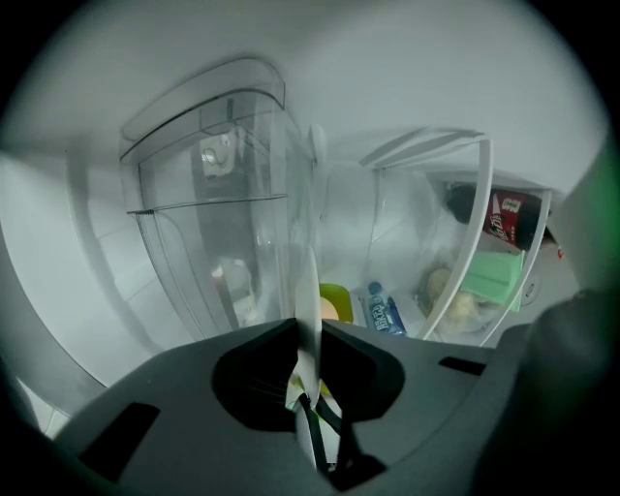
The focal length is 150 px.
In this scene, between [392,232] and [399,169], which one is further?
[392,232]

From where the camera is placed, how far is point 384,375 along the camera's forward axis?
40mm

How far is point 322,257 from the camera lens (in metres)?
0.420

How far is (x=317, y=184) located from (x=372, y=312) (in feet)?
1.143

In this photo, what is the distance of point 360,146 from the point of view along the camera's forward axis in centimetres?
17.7

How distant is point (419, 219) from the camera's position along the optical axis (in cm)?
34.0

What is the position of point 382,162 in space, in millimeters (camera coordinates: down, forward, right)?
(-167, 242, 144)

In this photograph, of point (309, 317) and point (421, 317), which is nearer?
point (309, 317)

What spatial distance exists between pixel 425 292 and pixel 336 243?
333mm

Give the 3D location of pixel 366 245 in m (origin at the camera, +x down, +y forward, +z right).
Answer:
(-0.007, 0.391, 0.163)

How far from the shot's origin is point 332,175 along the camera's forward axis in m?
0.328

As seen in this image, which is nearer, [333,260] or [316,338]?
[316,338]

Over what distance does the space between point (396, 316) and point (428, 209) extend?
293 millimetres

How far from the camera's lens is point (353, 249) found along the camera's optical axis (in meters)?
0.401

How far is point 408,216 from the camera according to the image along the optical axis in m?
0.342

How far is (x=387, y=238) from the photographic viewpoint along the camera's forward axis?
14.74 inches

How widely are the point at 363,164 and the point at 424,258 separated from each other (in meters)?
0.337
